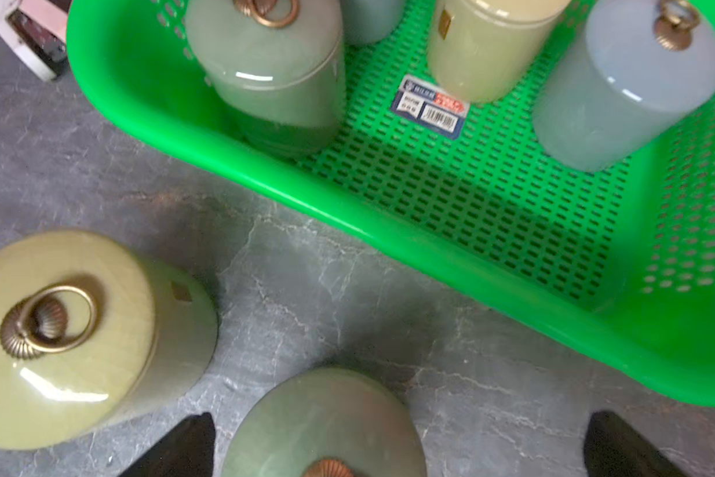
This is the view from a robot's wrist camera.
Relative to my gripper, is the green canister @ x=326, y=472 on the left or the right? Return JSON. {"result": "left"}
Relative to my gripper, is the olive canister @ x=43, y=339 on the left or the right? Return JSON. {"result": "left"}
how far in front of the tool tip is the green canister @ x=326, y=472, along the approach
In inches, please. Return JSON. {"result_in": 1.0}
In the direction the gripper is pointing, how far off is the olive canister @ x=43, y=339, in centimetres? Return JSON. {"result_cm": 4.6}
